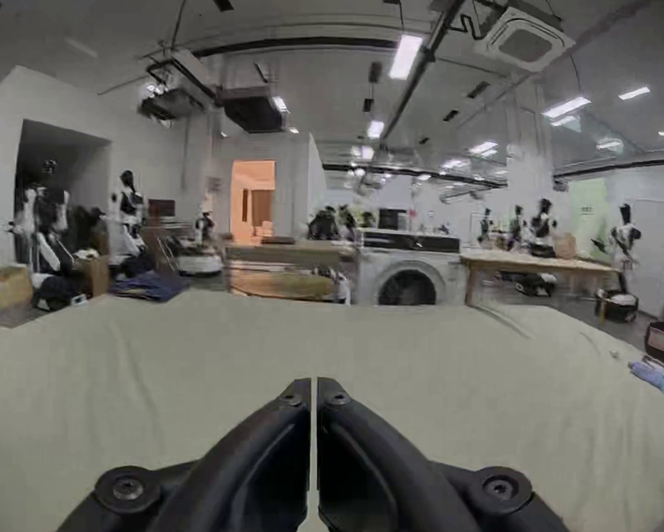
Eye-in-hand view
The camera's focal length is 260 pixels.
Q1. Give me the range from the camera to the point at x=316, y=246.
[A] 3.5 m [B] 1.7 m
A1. B

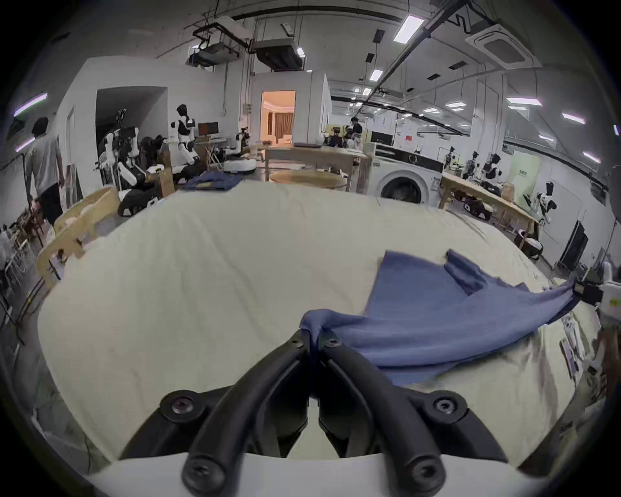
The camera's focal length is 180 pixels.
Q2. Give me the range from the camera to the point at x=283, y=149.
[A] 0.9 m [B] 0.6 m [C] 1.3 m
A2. C

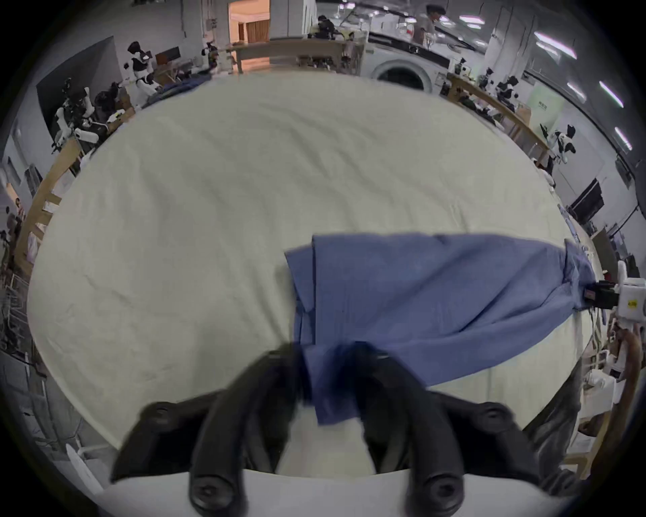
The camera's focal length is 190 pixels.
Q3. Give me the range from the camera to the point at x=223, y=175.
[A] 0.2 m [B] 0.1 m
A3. A

